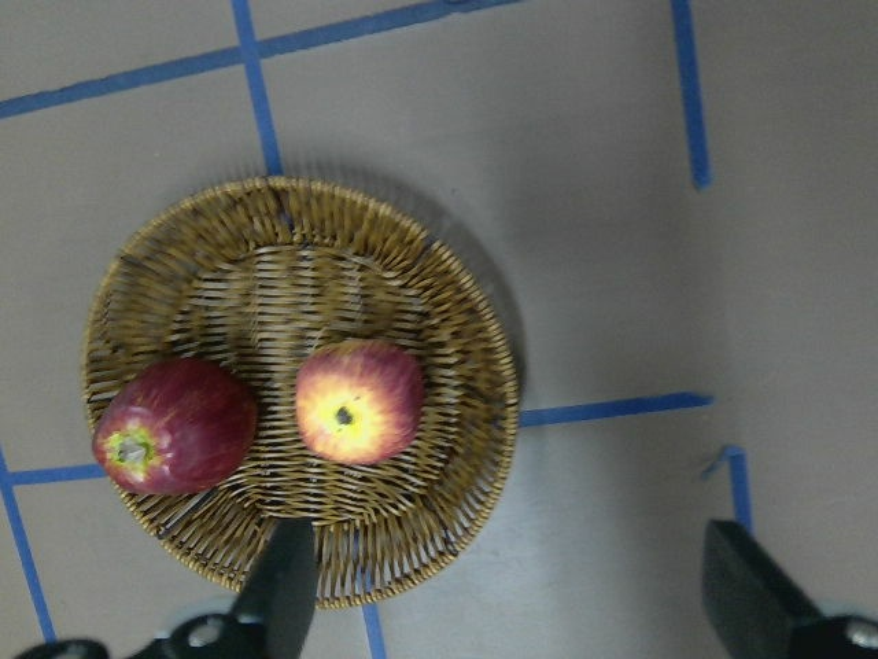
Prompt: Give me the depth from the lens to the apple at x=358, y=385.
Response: 32.2 centimeters

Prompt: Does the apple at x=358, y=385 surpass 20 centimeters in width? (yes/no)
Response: no

